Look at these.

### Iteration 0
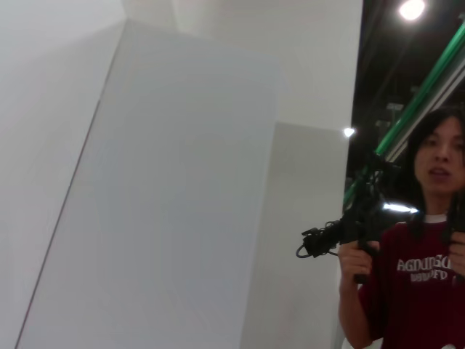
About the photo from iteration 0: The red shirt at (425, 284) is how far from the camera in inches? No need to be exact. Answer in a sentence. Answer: From where the picture was taken, the red shirt at (425, 284) is about 41 inches away.

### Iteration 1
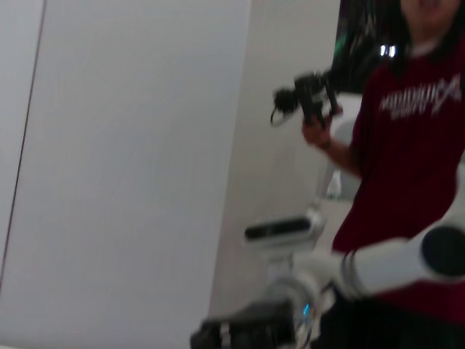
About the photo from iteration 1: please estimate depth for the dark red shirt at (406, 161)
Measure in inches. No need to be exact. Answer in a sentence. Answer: The distance from the camera to the dark red shirt at (406, 161) is 40 inches.
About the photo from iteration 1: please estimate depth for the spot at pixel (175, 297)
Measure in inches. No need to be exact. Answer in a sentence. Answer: Relative to the camera, the spot at pixel (175, 297) sits at a depth of 34 inches.
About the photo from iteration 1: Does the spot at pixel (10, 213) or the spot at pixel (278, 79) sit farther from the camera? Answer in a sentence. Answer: In terms of distance to the camera, between the spot at pixel (10, 213) and the spot at pixel (278, 79) the larger belongs to the spot at pixel (278, 79).
